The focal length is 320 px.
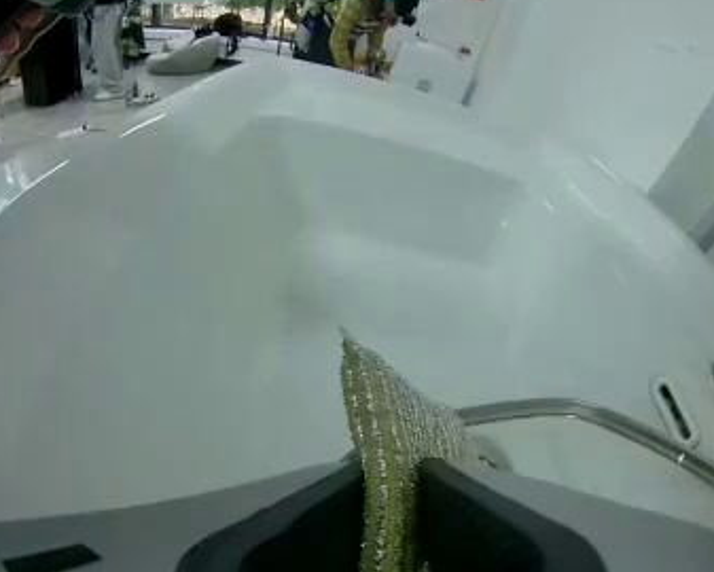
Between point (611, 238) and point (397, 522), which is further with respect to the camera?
point (611, 238)

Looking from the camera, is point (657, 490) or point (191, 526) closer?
point (191, 526)

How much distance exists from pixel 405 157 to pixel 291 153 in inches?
4.88

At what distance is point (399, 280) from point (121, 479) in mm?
295

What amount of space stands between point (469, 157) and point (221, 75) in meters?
0.293

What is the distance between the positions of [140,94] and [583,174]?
11.343ft

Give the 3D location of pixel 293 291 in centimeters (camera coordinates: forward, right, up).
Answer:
(30.5, -6.1, -0.5)

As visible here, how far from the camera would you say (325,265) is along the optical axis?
1.107ft

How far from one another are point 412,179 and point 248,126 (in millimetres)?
180

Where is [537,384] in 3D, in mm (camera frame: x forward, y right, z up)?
(263, 168, -92)

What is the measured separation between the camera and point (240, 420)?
0.692 ft

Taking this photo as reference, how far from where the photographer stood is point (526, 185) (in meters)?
0.346

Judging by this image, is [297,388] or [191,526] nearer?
[191,526]

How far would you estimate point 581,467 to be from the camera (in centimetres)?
19.0

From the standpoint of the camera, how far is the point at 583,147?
1.372 feet

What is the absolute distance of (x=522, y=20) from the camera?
71.4 cm

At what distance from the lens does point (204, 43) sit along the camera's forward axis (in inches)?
116.08

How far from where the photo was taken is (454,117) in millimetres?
443

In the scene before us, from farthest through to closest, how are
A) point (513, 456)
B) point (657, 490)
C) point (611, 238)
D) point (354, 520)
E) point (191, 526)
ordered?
point (611, 238), point (513, 456), point (657, 490), point (354, 520), point (191, 526)

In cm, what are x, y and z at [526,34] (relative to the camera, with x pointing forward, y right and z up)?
(67.8, 43.7, 69.8)

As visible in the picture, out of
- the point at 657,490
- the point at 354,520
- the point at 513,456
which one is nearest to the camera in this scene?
the point at 354,520

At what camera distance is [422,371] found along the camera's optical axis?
28.1 centimetres

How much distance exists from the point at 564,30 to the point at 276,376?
83.9cm
